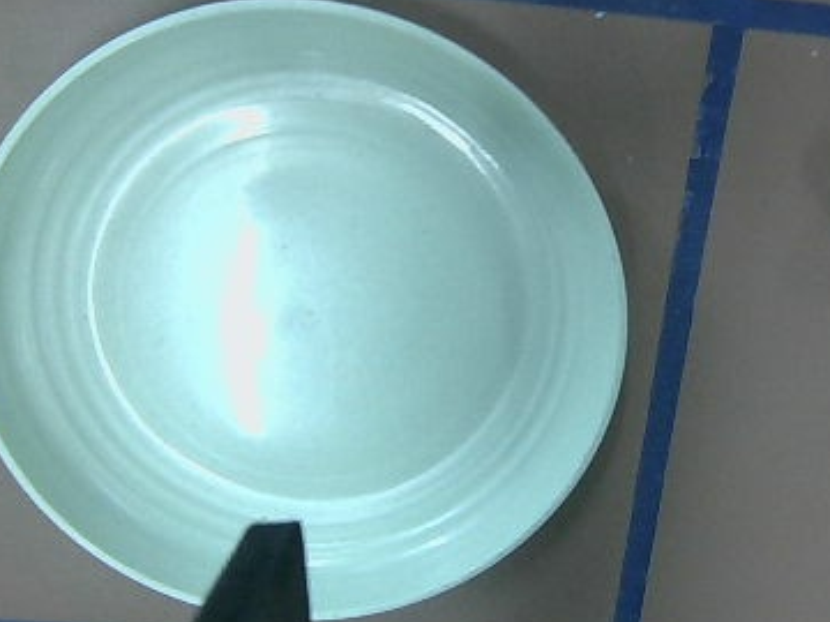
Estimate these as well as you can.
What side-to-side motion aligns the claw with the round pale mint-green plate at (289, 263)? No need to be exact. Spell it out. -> Left: ten centimetres
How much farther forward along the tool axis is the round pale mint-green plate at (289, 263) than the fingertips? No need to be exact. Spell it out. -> Eighteen centimetres
